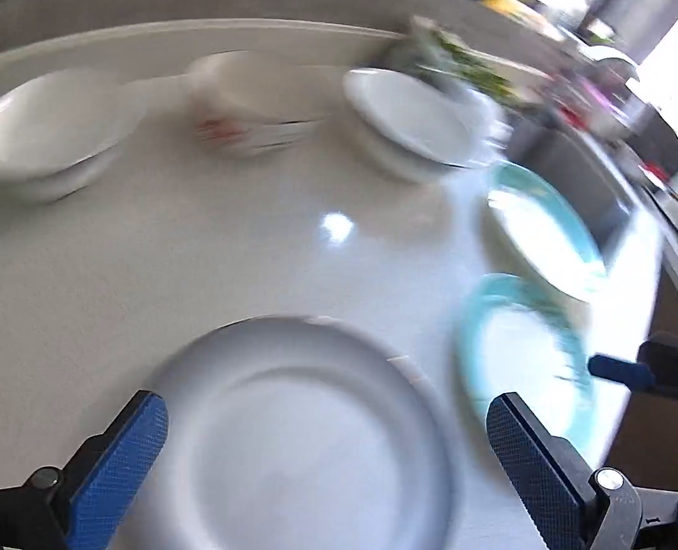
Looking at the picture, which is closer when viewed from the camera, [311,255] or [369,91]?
[311,255]

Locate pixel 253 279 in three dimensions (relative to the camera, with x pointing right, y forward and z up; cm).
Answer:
(-5.0, 22.4, -0.2)

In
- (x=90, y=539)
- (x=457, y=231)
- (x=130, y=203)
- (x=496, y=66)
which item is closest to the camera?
(x=90, y=539)

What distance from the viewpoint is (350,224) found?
28.1 cm

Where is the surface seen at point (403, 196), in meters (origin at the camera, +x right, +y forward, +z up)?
(0.055, 0.325, 0.068)

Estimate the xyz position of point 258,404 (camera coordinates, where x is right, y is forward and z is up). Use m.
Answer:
(-0.041, 0.187, -0.066)

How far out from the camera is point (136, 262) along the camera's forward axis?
197 millimetres

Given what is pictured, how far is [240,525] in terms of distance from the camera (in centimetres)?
14.9

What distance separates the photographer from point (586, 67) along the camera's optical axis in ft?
2.821

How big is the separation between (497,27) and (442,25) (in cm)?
16.4

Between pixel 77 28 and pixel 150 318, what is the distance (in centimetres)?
24.9

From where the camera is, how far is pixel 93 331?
168 mm

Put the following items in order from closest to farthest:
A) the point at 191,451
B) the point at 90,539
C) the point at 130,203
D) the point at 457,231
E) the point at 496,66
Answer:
1. the point at 90,539
2. the point at 191,451
3. the point at 130,203
4. the point at 457,231
5. the point at 496,66

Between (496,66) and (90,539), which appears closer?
(90,539)

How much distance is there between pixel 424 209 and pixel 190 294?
0.211 metres

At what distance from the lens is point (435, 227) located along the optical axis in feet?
1.051

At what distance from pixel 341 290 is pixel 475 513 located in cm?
16.9

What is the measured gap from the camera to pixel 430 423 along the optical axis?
22.0 centimetres

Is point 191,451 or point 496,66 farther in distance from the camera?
point 496,66

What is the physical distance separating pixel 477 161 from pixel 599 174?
86.6 cm

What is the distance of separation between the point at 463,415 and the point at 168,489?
0.605 feet

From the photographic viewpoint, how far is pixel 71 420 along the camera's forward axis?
0.140 m

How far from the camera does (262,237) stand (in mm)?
243
